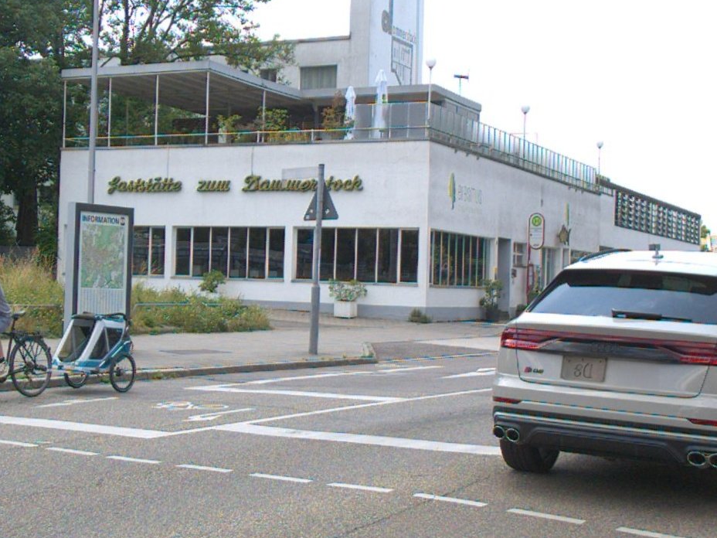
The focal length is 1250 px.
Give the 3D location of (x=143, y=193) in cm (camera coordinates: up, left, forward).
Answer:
(231, 690, 3958)

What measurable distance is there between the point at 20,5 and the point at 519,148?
1784 cm

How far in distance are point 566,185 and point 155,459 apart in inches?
1609

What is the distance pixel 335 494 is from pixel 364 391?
7834 millimetres

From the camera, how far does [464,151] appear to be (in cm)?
3852

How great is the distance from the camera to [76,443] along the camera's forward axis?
10.8 metres

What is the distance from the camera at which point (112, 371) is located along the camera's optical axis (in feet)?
50.9

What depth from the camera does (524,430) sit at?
8.58 m

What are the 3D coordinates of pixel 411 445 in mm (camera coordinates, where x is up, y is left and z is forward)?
(-1470, -458, 10983)

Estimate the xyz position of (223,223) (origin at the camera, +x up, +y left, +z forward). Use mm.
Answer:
(1361, 4164, 38290)

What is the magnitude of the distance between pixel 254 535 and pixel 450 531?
1202 mm

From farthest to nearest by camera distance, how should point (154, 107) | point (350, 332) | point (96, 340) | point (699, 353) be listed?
point (154, 107) > point (350, 332) > point (96, 340) > point (699, 353)

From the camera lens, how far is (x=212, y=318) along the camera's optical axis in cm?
2738

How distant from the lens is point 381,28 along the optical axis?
65.1 meters

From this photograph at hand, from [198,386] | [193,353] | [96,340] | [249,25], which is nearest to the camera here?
[96,340]

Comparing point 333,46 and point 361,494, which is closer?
point 361,494

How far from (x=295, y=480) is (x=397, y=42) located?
5963 centimetres

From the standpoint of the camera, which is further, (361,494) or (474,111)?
(474,111)

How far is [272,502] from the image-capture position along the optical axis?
822 cm

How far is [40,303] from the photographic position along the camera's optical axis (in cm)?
2484

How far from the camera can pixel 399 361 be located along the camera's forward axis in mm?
23844

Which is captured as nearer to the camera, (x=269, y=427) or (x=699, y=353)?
(x=699, y=353)

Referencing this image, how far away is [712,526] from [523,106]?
36.8m
